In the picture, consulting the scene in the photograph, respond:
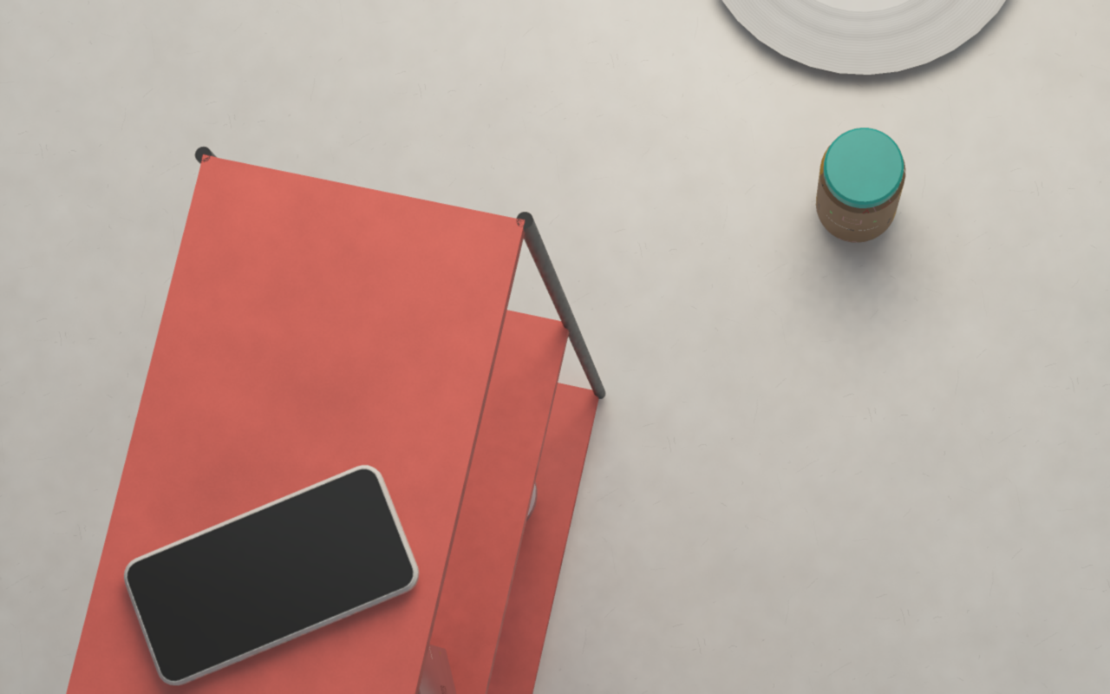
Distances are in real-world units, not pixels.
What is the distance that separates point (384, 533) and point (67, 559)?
718mm

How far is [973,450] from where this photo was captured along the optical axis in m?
1.764

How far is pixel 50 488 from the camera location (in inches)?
71.65

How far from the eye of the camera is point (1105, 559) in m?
1.741

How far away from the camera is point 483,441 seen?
1.480m

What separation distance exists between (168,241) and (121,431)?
0.521ft

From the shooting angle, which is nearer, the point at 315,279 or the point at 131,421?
the point at 315,279

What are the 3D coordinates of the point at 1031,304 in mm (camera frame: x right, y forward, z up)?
(373, 1779, 34)

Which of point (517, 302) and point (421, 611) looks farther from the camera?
point (517, 302)

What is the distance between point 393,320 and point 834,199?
59.3 centimetres

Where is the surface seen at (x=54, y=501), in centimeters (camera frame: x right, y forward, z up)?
(-40.0, 181.8, -12.4)

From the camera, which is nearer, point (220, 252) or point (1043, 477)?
point (220, 252)

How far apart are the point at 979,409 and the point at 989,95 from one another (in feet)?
0.829

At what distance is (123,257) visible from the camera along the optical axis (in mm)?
1847

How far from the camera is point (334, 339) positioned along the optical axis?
1.189 meters

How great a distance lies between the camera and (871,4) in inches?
71.89

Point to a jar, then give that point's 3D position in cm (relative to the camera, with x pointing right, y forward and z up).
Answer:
(859, 185), at (22.5, 167.7, 11.9)

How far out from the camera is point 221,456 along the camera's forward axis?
1184 millimetres
